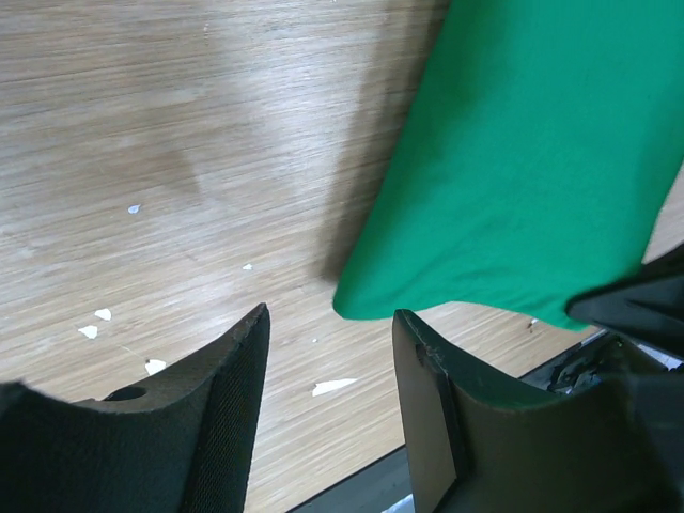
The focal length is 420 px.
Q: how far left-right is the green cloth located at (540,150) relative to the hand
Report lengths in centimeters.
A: right by 10.6 centimeters
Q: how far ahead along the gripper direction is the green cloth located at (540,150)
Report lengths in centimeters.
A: approximately 9.8 centimeters
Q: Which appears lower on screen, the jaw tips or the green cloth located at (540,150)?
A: the jaw tips
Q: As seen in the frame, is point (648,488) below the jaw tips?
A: yes
